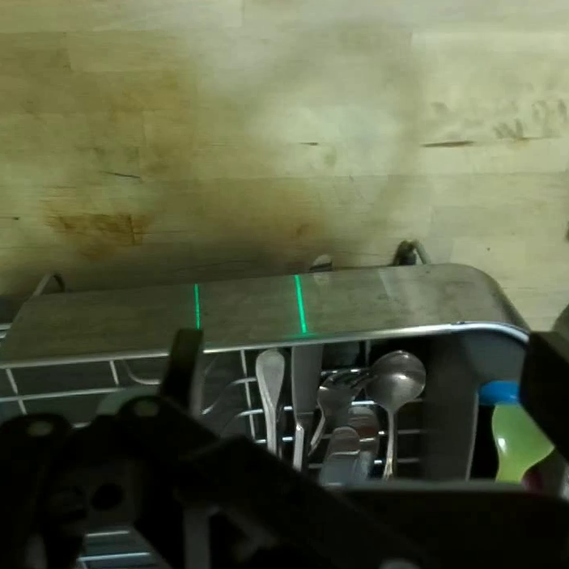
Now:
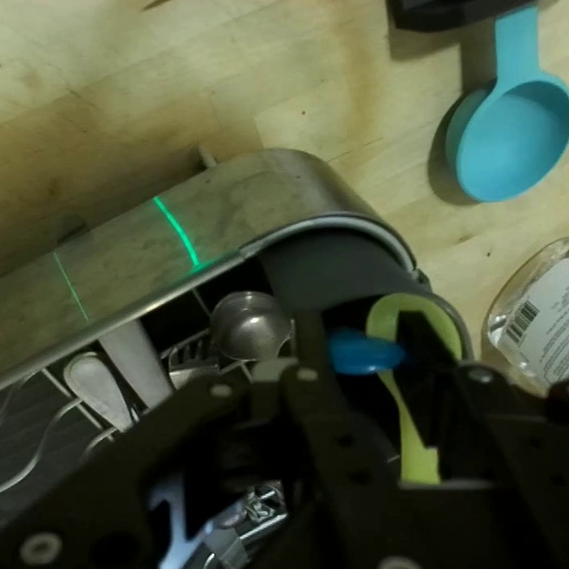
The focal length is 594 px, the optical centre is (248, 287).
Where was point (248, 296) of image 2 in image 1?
[409, 358]
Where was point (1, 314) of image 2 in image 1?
[268, 301]
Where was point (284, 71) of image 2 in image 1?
[490, 217]
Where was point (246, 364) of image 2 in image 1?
[373, 405]
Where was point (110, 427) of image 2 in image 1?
[258, 408]
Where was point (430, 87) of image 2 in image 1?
out of view
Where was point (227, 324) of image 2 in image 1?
[382, 370]
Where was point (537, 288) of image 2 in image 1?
out of view
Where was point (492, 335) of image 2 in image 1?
hidden
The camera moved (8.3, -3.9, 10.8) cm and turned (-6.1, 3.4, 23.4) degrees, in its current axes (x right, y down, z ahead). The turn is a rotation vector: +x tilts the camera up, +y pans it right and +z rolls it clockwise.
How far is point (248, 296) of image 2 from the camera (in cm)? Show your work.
In image 1: (409, 358)
Lens distortion: small
Corrected for the turn = (409, 358) rotated by (6.1, -3.4, -23.4) degrees = (374, 234)
Disparity in x = 374 - 248 = 126 px
Pixels from centre = 374 - 248 = 126 px
Depth = (focal length × move right - pixels from centre × move ahead) / disparity = (594 × 8.3 - 126 × 10.8) / 126 = (4930.2 - 1360.8) / 126 = 3569.4 / 126 = 28.3 cm
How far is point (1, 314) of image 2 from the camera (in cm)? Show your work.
In image 1: (268, 301)
Lens distortion: small
Corrected for the turn = (268, 301) rotated by (6.1, -3.4, -23.4) degrees = (225, 237)
Disparity in x = 225 - 1 = 224 px
Pixels from centre = 225 - 248 = -23 px
Depth = (focal length × move right - pixels from centre × move ahead) / disparity = (594 × 8.3 - (-23) × 10.8) / 224 = (4930.2 - (-248.4)) / 224 = 5178.6 / 224 = 23.1 cm
